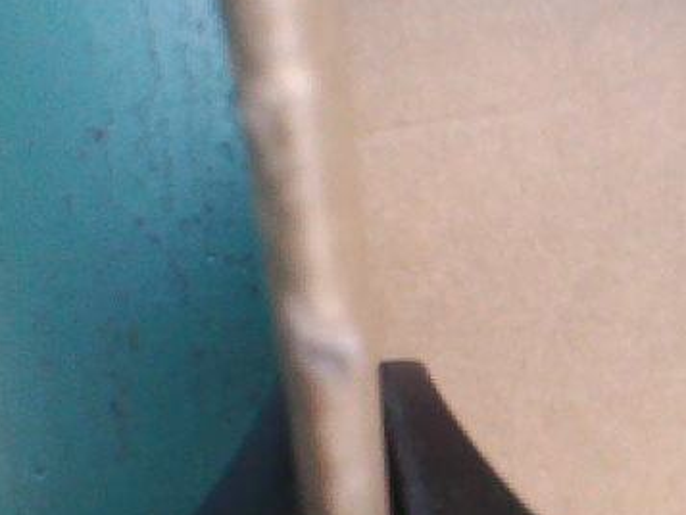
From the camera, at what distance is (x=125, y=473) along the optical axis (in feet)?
0.89

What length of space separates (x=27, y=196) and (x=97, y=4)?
57mm

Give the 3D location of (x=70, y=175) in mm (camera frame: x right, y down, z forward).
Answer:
(-76, -23, 266)

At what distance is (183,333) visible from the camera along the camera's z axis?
27.0cm

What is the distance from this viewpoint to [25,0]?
26.2cm

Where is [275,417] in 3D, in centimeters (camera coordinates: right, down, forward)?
(-0.7, 1.7, 10.3)

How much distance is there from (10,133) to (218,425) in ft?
0.33

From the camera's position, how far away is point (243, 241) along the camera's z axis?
0.883 feet

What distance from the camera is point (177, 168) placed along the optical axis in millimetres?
267

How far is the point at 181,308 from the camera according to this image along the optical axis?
27.0 cm

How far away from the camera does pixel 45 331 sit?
26.8cm

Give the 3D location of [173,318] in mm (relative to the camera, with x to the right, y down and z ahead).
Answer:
(-48, 17, 270)

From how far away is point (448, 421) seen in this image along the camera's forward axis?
10.0 cm

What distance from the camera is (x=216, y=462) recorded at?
10.78 inches
